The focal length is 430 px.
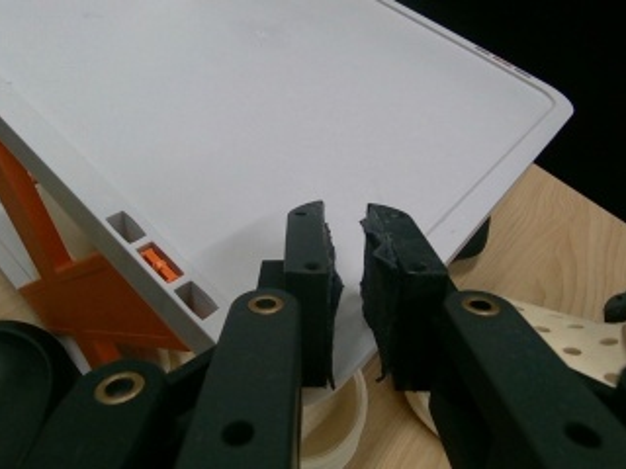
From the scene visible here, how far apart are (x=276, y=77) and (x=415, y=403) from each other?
0.220 metres

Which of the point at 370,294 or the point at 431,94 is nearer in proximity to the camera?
the point at 370,294

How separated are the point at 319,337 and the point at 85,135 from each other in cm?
9.6

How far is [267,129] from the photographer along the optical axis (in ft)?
0.494

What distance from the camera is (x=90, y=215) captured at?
10.3 cm

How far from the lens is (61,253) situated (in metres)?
0.155

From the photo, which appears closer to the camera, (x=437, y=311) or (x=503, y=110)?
(x=437, y=311)

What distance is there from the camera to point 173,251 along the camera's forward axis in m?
0.089

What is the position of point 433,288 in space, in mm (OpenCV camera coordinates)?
(21, 9, 74)

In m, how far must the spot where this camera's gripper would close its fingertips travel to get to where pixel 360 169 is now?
0.043

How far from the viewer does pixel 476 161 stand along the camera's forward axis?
0.562ft

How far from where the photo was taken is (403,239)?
85mm

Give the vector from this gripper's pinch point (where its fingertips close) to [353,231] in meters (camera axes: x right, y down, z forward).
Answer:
(0.004, -0.003, 0.005)

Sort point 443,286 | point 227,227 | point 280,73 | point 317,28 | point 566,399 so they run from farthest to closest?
point 317,28
point 280,73
point 227,227
point 443,286
point 566,399

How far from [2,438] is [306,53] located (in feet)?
0.733

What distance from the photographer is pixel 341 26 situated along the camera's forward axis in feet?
0.754

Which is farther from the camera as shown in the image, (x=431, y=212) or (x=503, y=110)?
(x=503, y=110)

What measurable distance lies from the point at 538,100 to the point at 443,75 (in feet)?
0.181

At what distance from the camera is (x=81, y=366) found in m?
0.230

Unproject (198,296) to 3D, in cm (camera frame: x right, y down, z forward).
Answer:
(-2.3, 1.3, 8.6)

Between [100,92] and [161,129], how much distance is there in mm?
26

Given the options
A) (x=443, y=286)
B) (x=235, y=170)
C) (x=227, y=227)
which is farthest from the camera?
(x=235, y=170)

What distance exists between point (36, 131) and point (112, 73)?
4.4cm

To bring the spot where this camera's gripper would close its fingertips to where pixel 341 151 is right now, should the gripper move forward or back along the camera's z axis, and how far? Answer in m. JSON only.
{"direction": "forward", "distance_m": 0.040}

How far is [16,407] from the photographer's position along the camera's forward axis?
0.643ft

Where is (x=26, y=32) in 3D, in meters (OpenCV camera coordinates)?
(-0.103, -0.073, 0.149)

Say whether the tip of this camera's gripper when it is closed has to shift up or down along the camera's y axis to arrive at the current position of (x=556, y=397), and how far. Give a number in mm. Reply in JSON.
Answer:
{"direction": "down", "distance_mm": 18}
